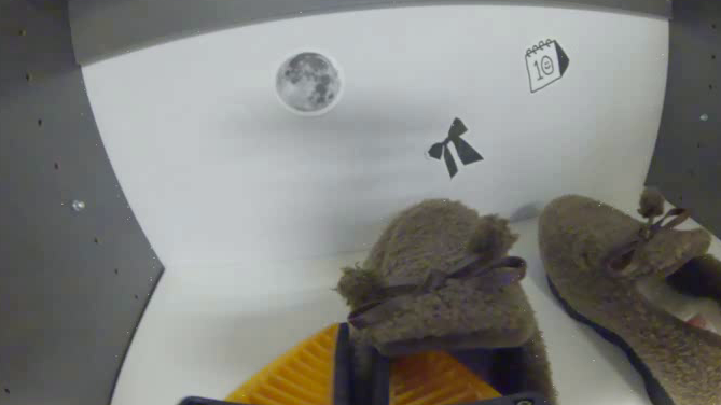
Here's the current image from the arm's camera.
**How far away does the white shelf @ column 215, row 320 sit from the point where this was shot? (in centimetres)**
The depth is 21 centimetres.

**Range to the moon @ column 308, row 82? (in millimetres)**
219 millimetres, roughly.

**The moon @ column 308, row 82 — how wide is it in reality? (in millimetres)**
The moon @ column 308, row 82: about 44 millimetres.

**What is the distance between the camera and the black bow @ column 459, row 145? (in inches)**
10 inches.

